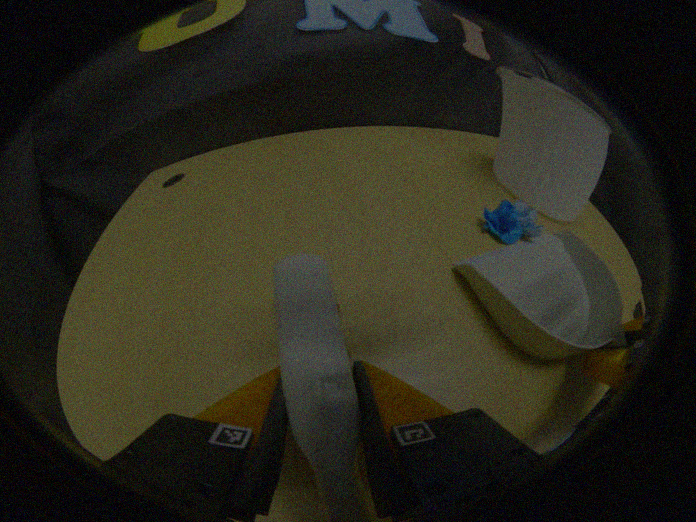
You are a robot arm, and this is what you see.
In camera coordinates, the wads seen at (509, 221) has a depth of 22.4 cm.
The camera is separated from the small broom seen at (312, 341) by 11.2 cm.
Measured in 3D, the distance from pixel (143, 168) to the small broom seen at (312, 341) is 69.7 cm.
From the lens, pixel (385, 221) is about 26.5 cm away.
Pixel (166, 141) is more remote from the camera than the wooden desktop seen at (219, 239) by 12.6 cm.
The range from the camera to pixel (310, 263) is 14.2 cm.
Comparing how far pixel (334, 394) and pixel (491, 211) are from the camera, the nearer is pixel (334, 394).
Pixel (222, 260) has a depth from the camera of 22.8 cm.
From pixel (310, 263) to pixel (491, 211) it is 28.4 cm.
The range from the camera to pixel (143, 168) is 39.9 cm.
